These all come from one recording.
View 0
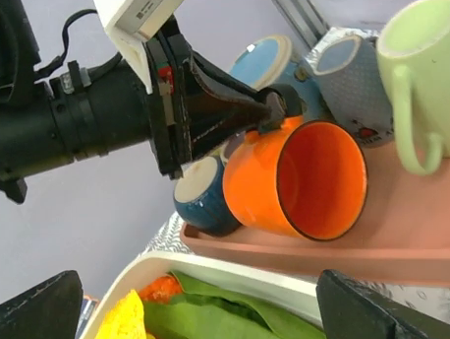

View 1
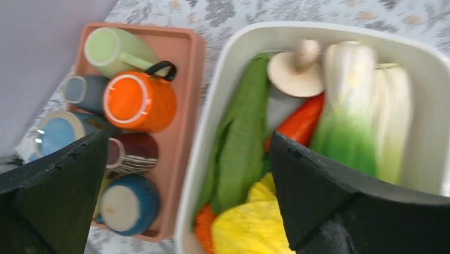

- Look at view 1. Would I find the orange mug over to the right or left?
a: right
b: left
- b
